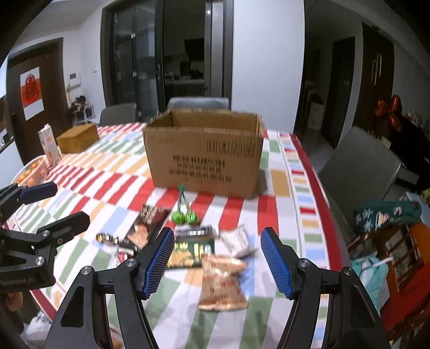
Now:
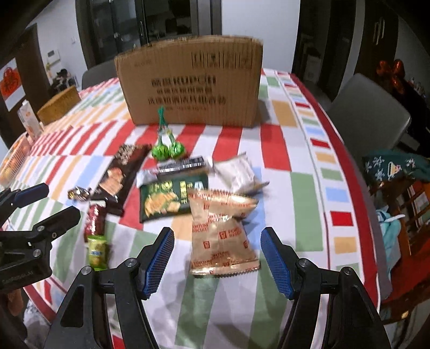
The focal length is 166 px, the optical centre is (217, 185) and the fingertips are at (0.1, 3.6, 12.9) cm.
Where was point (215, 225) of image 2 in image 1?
[218, 278]
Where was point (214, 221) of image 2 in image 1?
[218, 275]
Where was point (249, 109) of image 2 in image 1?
[250, 185]
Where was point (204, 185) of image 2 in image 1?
[211, 248]
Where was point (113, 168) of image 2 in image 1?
[139, 225]
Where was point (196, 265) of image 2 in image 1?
[203, 303]
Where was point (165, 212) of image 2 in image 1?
[182, 265]
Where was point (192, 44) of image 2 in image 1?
[208, 133]
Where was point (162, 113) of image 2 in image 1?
[182, 189]
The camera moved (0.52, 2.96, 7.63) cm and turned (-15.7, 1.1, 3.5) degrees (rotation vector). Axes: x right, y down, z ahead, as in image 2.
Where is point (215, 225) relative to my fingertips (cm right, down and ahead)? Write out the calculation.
Match in image 1: (218, 278)
Lens distortion: too large to triangulate
Estimated depth: about 13.9 cm
Right of the camera: about -0.2 cm
Down from the camera: about 3.5 cm
From the fingertips = (right, down, depth) - fingertips = (-0.2, 3.5, 13.9) - (0.1, 3.6, 12.9) = (-0.3, -0.1, 1.0) cm
Between the fingers? maybe
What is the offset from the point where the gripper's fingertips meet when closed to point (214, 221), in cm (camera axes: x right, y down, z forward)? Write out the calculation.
Match in image 1: (218, 275)
Lens distortion: too large to triangulate
Estimated depth: about 14.0 cm
Right of the camera = (x - centre x) * depth / focal length = (214 - 217) * 14.0 / 166 = -0.3 cm
Down from the camera = (y - centre y) * depth / focal length = (221 - 185) * 14.0 / 166 = 3.0 cm
From the fingertips = (right, down, depth) - fingertips = (-0.3, 3.0, 14.0) - (0.1, 3.6, 12.9) = (-0.4, -0.6, 1.1) cm
Between the fingers? maybe
